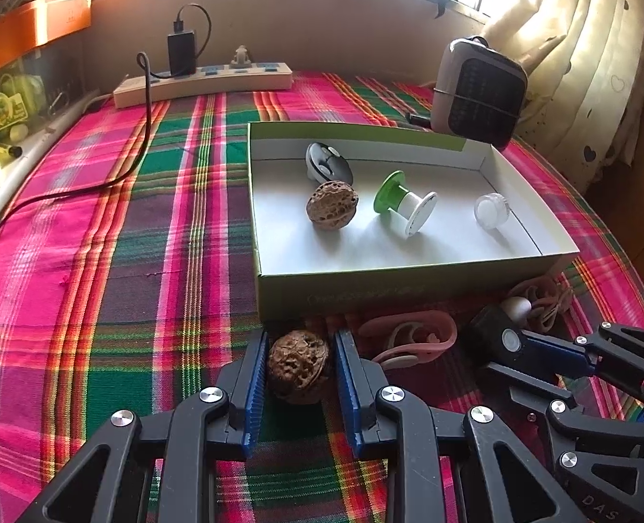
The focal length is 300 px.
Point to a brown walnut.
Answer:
(298, 372)

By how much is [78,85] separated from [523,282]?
0.674 m

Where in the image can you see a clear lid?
[491, 211]

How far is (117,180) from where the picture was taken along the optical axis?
18.6cm

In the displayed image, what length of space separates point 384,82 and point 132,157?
459 millimetres

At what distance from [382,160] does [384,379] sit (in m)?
0.207

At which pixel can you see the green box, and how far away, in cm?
(377, 293), 13.9 cm

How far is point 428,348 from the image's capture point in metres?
0.124

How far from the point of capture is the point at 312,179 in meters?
0.216

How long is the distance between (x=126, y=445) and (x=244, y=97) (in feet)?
1.236

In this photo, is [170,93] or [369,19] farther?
[369,19]

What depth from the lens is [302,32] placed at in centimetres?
42.2

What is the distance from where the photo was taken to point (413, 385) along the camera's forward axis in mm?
130

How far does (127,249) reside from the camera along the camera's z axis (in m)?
0.155

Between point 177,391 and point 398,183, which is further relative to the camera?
point 398,183

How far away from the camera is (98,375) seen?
0.105 m

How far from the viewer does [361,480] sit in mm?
99

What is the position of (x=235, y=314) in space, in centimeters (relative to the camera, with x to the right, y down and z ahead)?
(-4.3, 2.6, 14.1)

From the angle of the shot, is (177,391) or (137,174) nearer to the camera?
(177,391)

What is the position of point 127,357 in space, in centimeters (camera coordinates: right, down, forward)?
(-9.2, 4.7, 11.5)
